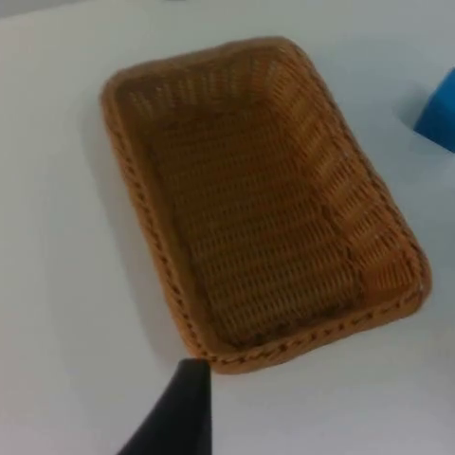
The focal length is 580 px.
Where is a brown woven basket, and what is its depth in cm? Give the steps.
Position in the image: (286, 253)
Edge pixels: (146, 236), (366, 158)
Size in the image = √((366 − 146)² + (236 − 158)²) = 233 px
Physical size ≈ 19.5 cm
Depth = focal length × physical size / size in the image = 580 × 19.5 / 233 = 48.5 cm
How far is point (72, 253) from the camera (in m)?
0.501
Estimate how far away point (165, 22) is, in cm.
63.9
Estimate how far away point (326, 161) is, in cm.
51.7
